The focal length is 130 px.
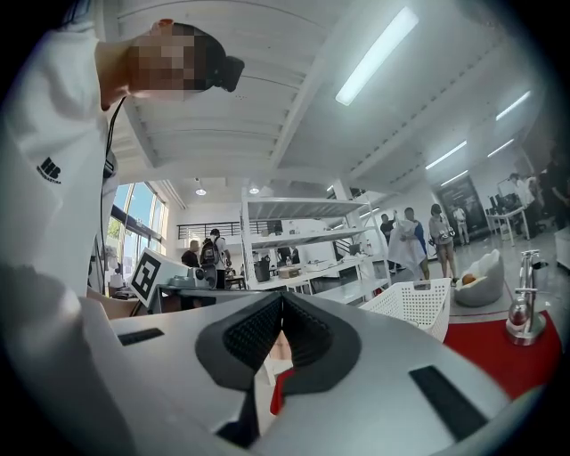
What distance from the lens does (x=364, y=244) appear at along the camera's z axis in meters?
1.917

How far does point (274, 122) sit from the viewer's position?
5.248 ft

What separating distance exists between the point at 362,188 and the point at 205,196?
7698 mm

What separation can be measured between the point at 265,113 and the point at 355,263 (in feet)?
7.550

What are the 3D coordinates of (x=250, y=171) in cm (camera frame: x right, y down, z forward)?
(-55.4, -93.3, 217.1)

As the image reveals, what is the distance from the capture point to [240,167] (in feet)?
6.904

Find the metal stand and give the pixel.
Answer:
(523, 306)

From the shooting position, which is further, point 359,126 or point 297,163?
point 297,163

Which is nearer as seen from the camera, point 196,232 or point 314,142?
point 314,142

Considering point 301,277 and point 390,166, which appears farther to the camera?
point 390,166

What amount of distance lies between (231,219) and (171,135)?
6.655m

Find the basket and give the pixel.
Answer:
[415, 303]

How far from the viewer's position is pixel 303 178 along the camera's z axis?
2591 mm

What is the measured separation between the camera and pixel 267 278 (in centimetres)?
139.2

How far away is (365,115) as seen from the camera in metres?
1.515

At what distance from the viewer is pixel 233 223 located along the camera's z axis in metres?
7.758

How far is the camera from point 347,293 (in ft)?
5.310

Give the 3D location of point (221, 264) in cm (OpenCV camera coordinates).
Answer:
(-108.9, 67.8, 219.5)

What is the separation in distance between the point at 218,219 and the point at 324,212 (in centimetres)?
703.6
